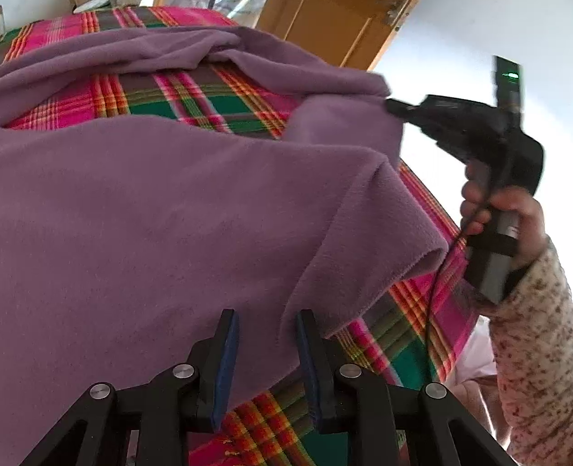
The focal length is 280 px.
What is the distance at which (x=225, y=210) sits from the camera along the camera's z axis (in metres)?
0.153

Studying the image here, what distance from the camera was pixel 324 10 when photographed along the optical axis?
1.161 m

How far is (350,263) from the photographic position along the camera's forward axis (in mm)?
125

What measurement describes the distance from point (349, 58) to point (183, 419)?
1459 mm

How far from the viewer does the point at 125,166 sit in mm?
143

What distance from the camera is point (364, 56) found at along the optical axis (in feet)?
3.559

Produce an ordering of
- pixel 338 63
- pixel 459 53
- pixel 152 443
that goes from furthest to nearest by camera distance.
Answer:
pixel 338 63
pixel 459 53
pixel 152 443

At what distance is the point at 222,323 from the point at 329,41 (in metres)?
1.545

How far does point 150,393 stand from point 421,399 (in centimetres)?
7.9

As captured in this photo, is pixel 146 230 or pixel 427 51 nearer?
pixel 146 230

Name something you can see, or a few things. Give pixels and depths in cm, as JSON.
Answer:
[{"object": "purple fleece garment", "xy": [113, 227], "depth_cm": 12.6}]

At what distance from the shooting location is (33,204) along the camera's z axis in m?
0.106

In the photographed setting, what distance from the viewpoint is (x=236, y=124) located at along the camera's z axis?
0.753ft

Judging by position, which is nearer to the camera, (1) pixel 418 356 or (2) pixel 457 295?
(1) pixel 418 356

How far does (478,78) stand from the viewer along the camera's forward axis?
92.6 cm

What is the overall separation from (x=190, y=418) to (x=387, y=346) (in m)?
0.143

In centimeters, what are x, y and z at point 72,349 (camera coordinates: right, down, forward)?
(-9.5, 5.1, 9.0)

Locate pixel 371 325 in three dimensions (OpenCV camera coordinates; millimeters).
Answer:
(57, 60, 172)
